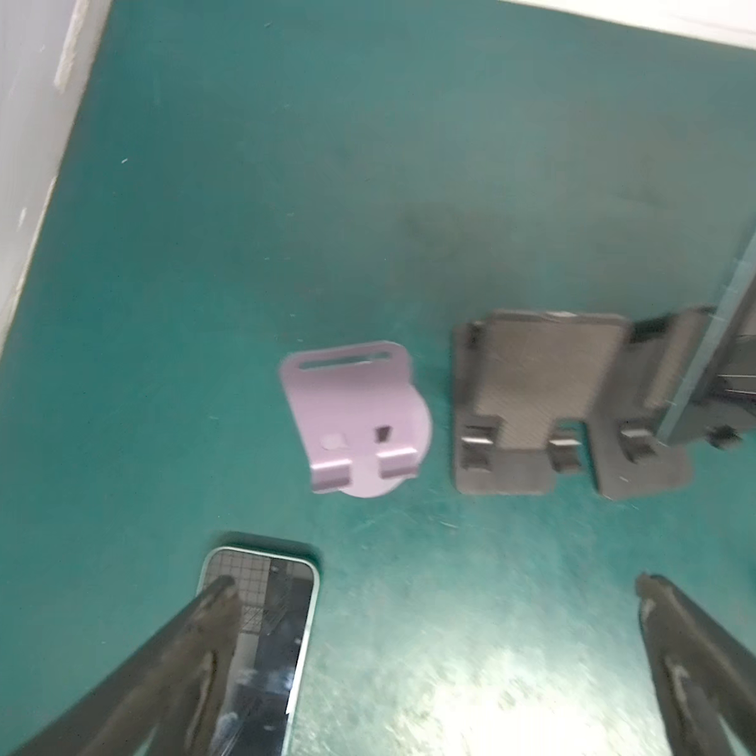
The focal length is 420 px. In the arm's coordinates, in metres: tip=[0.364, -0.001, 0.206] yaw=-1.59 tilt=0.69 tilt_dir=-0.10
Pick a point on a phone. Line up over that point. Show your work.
Phone: at (275, 578)
Going straight down, the gripper lands at: (413, 512)
Gap right in the image ≈ -0.086 m
Gap up in the image ≈ -0.035 m
Image right, in the arm's axes = (cos(yaw), sin(yaw)) = (cos(-1.59), sin(-1.59)) = (-0.019, -1.000)
Image up, in the arm's axes = (-sin(yaw), cos(yaw)) = (1.000, -0.019)
Move = gap right × image right + gap up × image up = -0.086 × (-0.019, -1.000) + (-0.035) × (1.000, -0.019) = (-0.033, 0.087) m
Target = tip + move = (0.364, -0.001) + (-0.033, 0.087) = (0.331, 0.086) m
Distance to move = √((-0.033)² + 0.087²) = 0.093 m
Lined up before the move (within 0.02 m)? 0.093 ≥ 0.02, so no
